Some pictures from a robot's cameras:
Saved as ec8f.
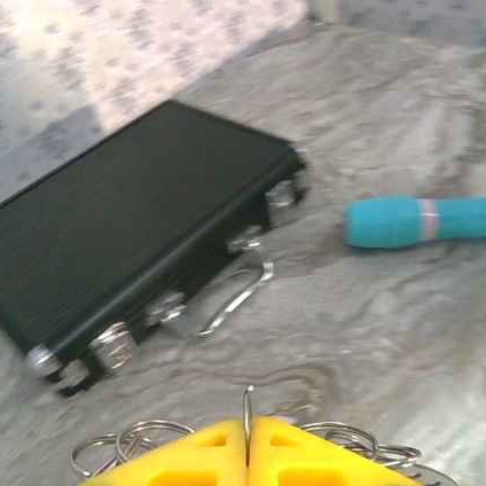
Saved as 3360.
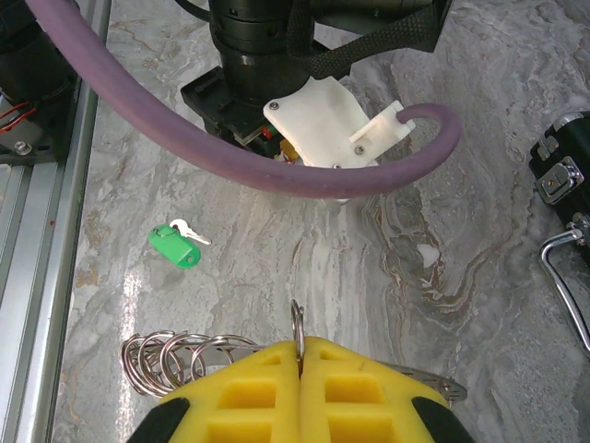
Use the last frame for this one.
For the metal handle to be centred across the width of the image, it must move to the left.
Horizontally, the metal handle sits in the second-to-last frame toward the left.
